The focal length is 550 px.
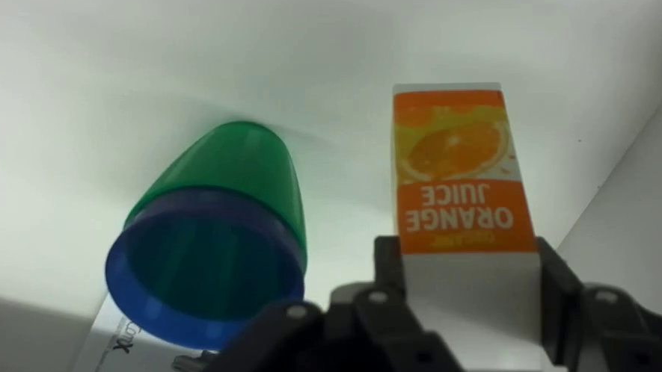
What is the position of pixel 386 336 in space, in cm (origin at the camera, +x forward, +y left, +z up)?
(10.5, -1.1, -2.9)

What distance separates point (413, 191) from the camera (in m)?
0.17

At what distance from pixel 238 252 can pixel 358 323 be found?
0.17m

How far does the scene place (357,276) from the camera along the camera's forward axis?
1.099 ft

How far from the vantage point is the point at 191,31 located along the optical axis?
0.26 m

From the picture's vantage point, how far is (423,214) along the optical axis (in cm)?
16.4

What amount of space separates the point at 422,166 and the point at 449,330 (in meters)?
0.05

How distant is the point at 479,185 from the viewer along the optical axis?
0.552 ft

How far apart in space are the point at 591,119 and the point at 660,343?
0.20 m

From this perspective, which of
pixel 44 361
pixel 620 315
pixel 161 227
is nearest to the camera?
pixel 620 315

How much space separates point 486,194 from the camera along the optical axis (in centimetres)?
16.6

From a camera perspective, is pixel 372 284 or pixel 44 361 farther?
pixel 44 361

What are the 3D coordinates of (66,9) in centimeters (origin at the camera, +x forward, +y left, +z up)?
(26.0, 12.1, 8.1)

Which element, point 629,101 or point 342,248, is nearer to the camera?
point 629,101

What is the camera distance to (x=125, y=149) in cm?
29.8

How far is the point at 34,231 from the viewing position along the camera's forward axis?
1.089 feet

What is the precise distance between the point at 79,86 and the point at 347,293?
20.7 cm

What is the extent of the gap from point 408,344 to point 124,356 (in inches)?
13.20

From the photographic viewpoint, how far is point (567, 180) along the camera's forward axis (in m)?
0.29

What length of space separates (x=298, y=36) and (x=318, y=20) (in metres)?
0.01

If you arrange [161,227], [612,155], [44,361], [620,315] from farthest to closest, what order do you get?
[44,361] → [612,155] → [161,227] → [620,315]

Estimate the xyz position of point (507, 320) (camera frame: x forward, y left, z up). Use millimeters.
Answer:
(150, -49, -38)

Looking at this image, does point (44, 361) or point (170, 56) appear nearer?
point (170, 56)
